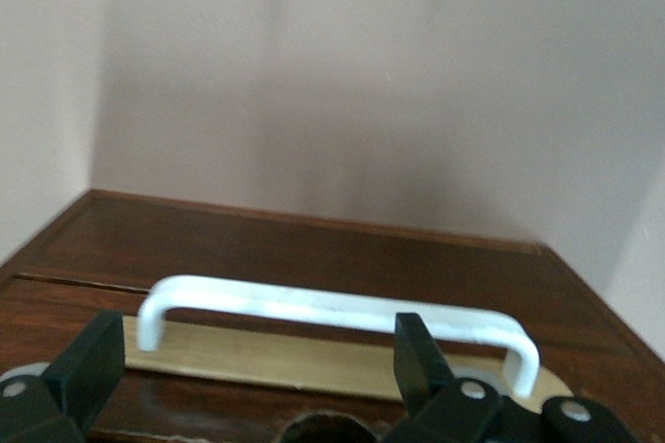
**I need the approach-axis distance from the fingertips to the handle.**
20 millimeters.

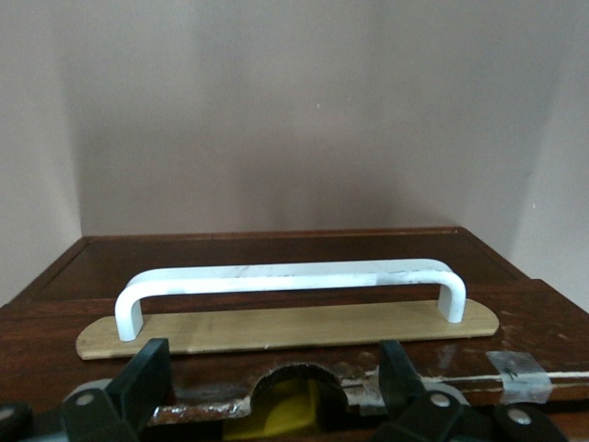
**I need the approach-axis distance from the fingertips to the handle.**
7 millimeters.

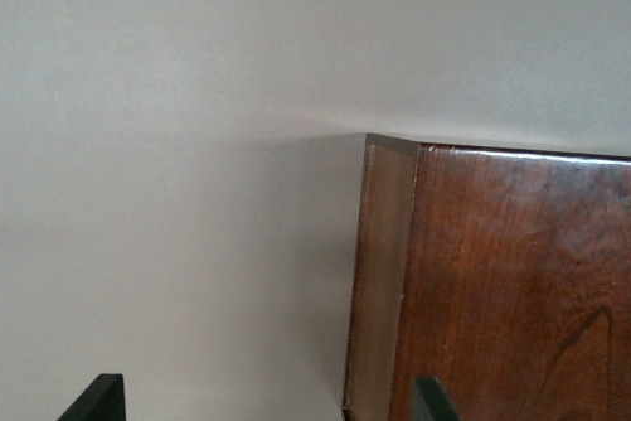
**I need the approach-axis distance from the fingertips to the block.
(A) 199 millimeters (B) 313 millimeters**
(A) 199 millimeters

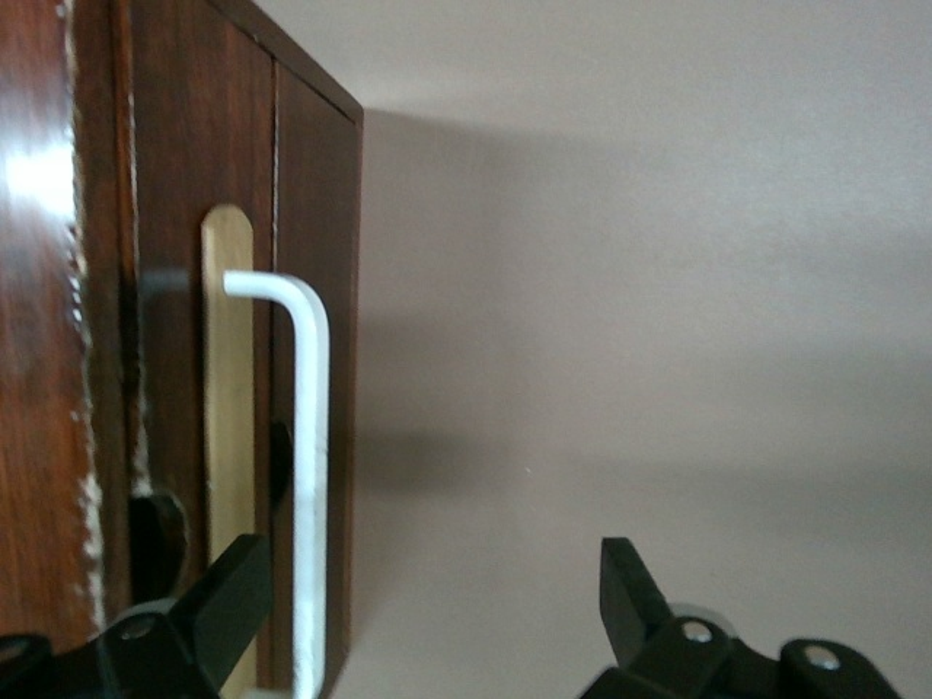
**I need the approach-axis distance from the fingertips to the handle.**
22 millimeters.

